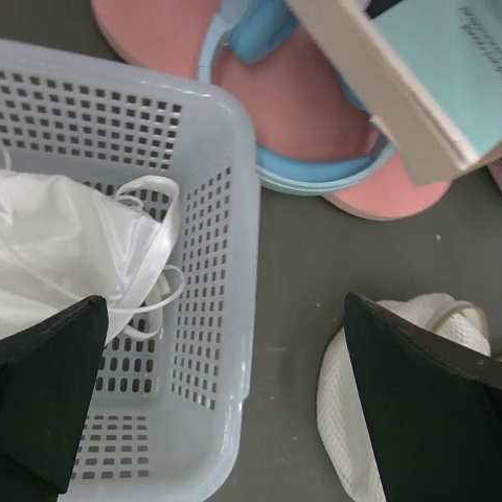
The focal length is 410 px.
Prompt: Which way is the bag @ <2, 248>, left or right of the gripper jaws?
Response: left

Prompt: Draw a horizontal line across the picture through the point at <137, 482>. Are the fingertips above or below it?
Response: above

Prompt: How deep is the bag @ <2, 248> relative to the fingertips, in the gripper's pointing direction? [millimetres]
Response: approx. 88 mm

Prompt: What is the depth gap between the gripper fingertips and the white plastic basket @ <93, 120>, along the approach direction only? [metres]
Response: approx. 0.181 m

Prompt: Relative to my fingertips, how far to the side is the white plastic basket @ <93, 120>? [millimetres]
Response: 95 mm to the left

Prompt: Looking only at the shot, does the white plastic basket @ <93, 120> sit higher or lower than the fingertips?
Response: higher

